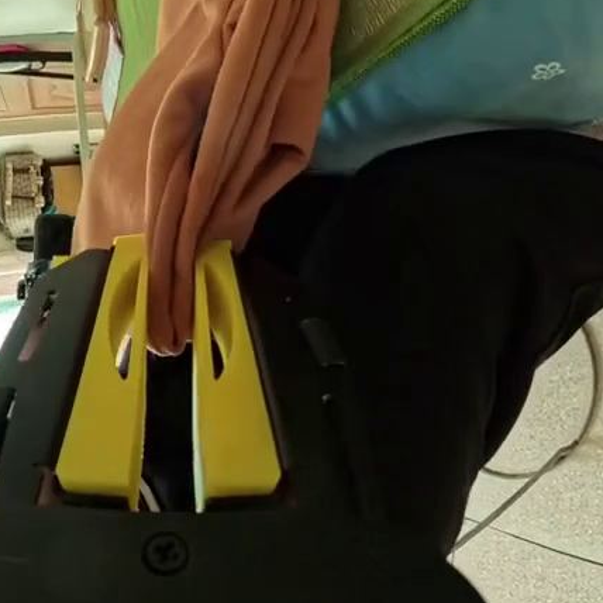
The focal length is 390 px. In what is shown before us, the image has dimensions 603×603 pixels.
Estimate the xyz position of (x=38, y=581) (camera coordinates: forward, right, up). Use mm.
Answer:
(38, -31, -40)

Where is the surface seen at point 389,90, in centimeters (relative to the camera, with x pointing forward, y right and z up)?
(24.6, 6.7, 13.7)

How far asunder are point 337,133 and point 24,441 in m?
0.303

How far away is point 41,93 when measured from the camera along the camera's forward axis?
159.6 cm

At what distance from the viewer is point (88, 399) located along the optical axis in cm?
6.6

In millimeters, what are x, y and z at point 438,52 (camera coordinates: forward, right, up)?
(204, 91, 139)

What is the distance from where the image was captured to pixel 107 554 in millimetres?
44

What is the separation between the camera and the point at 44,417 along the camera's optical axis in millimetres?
59

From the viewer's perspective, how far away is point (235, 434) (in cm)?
7.0

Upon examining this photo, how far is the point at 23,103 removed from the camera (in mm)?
1630

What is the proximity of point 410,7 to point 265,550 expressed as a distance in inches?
9.84

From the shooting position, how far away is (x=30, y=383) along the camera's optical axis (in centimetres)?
6.3

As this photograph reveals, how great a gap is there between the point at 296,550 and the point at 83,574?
0.029 metres

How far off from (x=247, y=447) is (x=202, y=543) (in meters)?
0.022

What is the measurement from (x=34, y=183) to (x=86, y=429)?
2.739 meters

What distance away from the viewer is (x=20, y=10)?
35.58 inches

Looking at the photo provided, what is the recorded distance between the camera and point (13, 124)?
1768 mm
